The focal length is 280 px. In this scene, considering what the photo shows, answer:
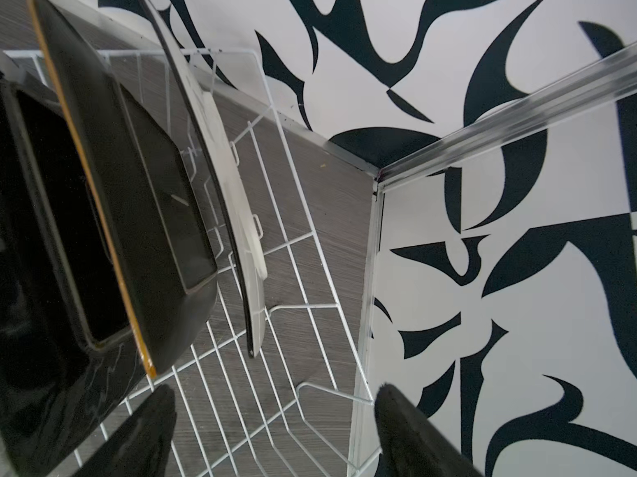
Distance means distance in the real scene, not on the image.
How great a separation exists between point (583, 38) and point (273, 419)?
542mm

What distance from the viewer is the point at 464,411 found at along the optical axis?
39.2cm

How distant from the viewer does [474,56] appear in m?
0.371

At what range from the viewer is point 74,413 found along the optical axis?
0.112 m

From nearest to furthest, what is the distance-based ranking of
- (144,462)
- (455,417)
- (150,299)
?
(144,462) < (150,299) < (455,417)

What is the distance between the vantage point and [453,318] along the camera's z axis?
0.437 m

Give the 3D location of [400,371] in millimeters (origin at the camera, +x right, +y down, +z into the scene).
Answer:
(129, 206, 479)

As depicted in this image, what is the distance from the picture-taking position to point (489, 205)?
0.444 metres

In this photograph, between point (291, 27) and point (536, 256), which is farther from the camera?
point (536, 256)

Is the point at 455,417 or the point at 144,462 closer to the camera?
the point at 144,462

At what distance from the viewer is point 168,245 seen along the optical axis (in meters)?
0.161

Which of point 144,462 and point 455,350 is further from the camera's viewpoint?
point 455,350

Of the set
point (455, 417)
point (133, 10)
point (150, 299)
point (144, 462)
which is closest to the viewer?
point (144, 462)

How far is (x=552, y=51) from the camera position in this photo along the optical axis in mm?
360

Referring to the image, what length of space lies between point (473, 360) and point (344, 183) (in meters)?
0.310

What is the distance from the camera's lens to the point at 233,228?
0.141 m

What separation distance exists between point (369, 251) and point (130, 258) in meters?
0.444

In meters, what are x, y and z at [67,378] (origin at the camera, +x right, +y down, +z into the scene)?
(-0.115, 0.060, 0.111)

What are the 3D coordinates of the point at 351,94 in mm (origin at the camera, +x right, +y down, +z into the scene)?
(45, -205, 434)

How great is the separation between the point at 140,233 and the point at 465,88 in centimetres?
44.3

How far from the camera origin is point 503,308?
39.3cm

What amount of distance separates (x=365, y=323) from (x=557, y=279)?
0.904 ft

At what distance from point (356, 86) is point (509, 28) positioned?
17.2 cm
